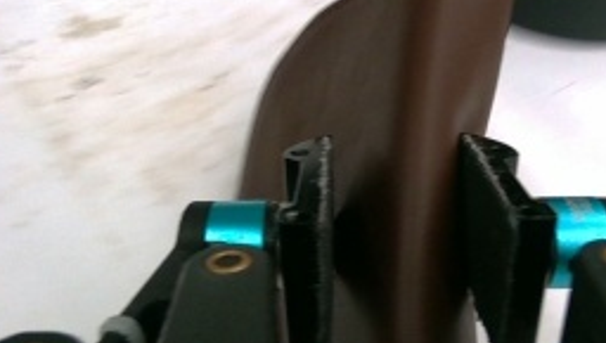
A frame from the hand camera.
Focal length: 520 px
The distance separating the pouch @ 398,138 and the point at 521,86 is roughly 4.7 inches.
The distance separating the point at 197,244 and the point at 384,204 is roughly 1.5 inches.
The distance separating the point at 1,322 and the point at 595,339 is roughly 6.4 inches.
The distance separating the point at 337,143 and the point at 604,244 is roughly 2.7 inches.
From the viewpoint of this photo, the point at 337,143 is 5.0 inches away.
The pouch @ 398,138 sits 4.1 inches from the camera.
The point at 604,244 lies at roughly 2.9 inches from the camera.
